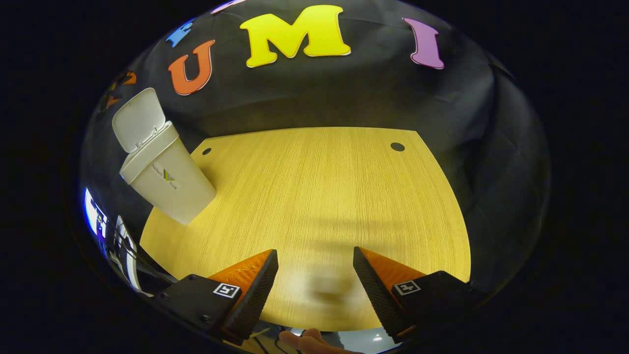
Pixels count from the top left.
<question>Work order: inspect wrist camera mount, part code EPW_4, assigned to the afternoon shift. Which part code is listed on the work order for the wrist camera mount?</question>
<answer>The part code listed is EPW_4.</answer>
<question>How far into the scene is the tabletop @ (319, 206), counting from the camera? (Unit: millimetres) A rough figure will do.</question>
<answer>371mm.</answer>
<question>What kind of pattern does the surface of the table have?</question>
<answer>Wood grain</answer>
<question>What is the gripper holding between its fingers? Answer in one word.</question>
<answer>Nothing</answer>
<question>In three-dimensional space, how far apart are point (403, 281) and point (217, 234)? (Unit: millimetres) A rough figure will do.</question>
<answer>414mm.</answer>
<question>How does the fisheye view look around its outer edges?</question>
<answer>The outer edges fade into a dark, nearly black border.</answer>
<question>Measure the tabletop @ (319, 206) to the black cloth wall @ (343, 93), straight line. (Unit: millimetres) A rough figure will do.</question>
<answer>439mm.</answer>
